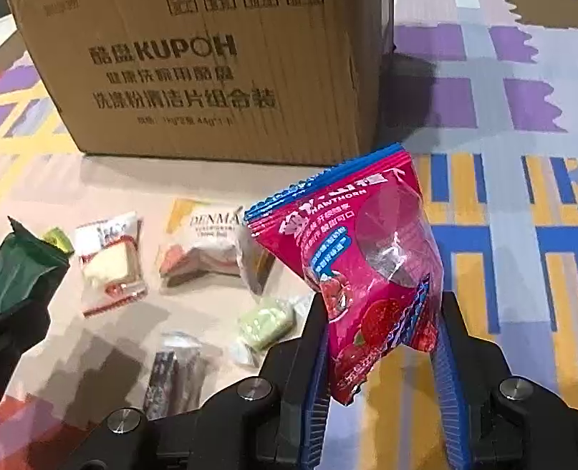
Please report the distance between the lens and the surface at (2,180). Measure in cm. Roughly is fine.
Somewhere near 35 cm.

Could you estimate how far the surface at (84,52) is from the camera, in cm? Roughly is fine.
Close to 24 cm.

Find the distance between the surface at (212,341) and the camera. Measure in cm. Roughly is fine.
The depth is 22 cm.

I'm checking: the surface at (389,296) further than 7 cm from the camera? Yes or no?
Yes

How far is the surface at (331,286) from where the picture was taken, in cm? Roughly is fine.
Its depth is about 11 cm.

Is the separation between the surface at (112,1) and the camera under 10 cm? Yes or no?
No

